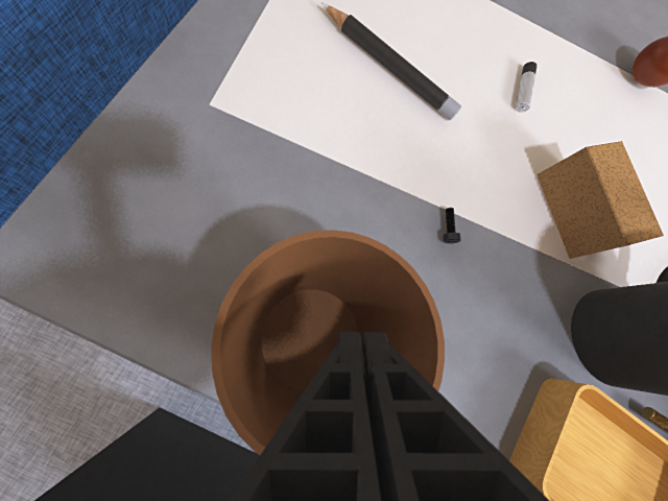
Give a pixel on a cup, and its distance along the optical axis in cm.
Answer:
(306, 319), 19.7 cm

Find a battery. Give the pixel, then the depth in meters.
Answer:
(526, 87), 0.267 meters

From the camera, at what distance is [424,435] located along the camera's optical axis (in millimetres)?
80

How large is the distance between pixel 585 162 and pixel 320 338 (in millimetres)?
211

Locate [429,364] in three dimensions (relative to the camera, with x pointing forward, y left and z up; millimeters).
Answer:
(137, -40, -47)

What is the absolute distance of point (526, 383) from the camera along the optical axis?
220 mm

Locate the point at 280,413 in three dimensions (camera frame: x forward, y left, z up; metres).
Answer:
(0.146, 0.024, -0.072)

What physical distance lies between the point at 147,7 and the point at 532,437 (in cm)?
62.9

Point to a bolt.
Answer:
[451,228]

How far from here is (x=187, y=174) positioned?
0.21m

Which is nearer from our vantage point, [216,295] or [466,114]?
[216,295]

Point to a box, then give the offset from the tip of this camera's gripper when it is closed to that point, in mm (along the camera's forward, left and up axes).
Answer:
(598, 200), offset (105, -166, 69)

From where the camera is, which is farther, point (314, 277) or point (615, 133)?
point (615, 133)

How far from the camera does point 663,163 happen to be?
292mm

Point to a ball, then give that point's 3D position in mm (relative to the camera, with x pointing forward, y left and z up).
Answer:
(652,65), at (284, -274, 159)

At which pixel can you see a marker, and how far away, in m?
(395,63), 0.244 m

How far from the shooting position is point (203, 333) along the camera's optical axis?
0.616 feet

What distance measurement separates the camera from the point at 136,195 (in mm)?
197

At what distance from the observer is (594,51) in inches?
12.12

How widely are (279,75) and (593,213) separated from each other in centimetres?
23.7

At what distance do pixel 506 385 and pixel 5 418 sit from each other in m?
1.25

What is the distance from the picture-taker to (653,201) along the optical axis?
279 millimetres

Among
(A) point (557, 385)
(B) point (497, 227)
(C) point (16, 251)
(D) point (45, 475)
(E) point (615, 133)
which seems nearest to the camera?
(C) point (16, 251)
